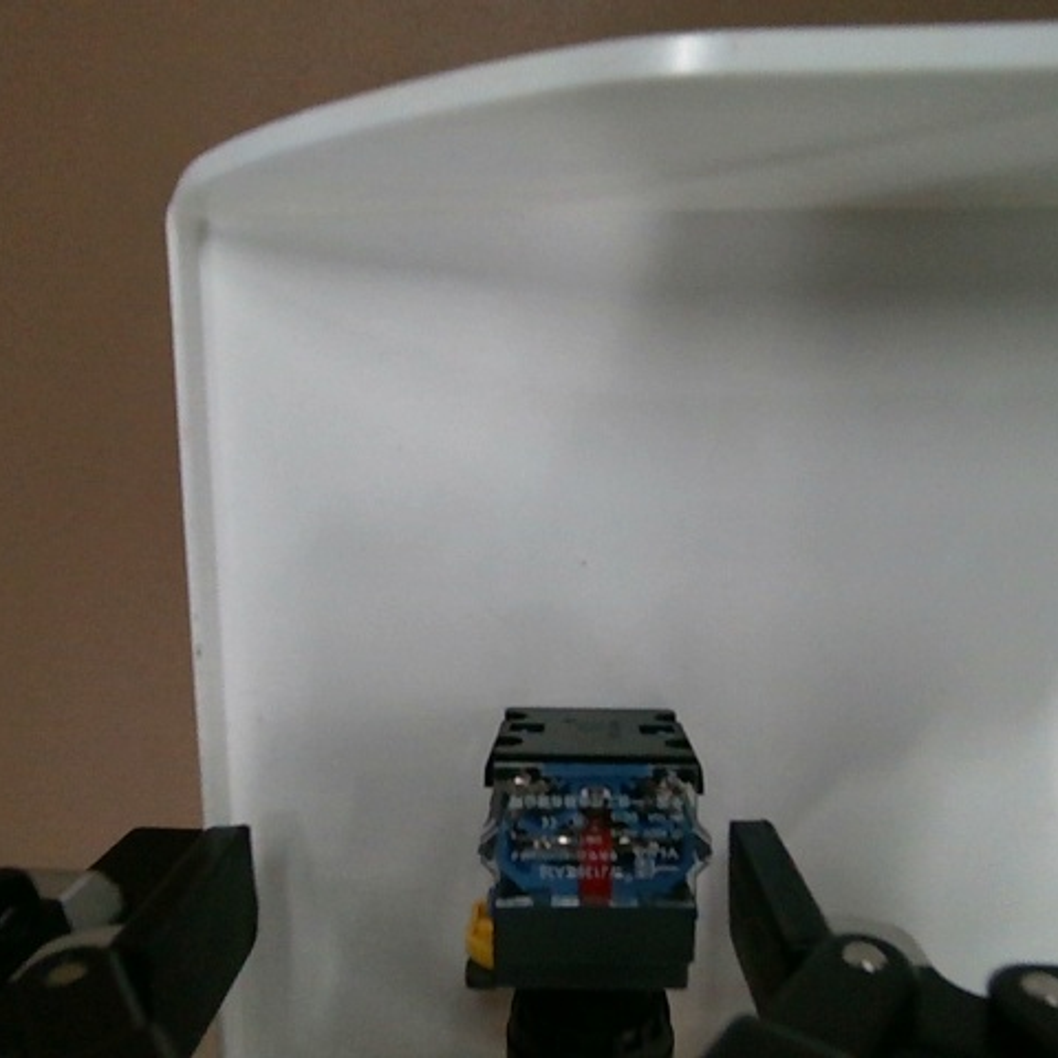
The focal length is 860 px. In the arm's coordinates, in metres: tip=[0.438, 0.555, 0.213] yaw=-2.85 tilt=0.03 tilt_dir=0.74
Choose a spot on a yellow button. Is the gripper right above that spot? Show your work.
Yellow button: at (481, 935)
Going straight down, the gripper lands at: (490, 842)
Error right in the image ≈ -0.002 m
Error up in the image ≈ -0.012 m
Image right, in the arm's axes = (cos(yaw), sin(yaw)) = (cos(-2.85), sin(-2.85)) = (-0.958, -0.287)
Image up, in the arm's axes = (-sin(yaw), cos(yaw)) = (0.287, -0.958)
Move = error right * image right + error up * image up = -0.002 * (-0.958, -0.287) + (-0.012) * (0.287, -0.958) = (-0.002, 0.012) m
Target = tip + move = (0.438, 0.555) + (-0.002, 0.012) = (0.436, 0.567) m
Distance to move = sqrt((-0.002)^2 + 0.012^2) = 0.012 m
Lined up (within 0.02 m)? 0.012 < 0.02, so yes
